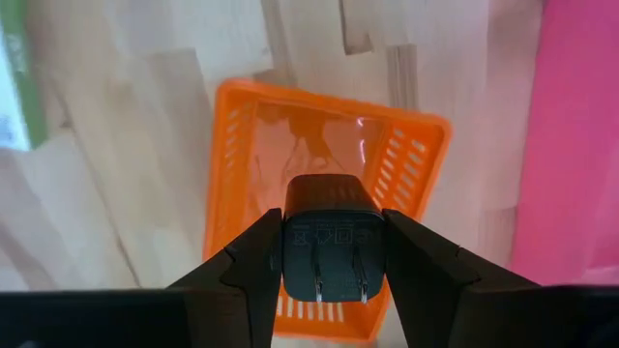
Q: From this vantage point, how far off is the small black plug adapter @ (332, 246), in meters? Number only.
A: 0.094
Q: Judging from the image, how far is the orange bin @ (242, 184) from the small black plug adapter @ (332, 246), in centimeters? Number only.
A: 12.3
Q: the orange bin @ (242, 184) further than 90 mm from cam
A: yep
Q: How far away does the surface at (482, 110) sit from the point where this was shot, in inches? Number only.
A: 8.0
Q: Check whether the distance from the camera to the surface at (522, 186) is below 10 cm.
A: nope
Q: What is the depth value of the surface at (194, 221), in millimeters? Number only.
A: 226
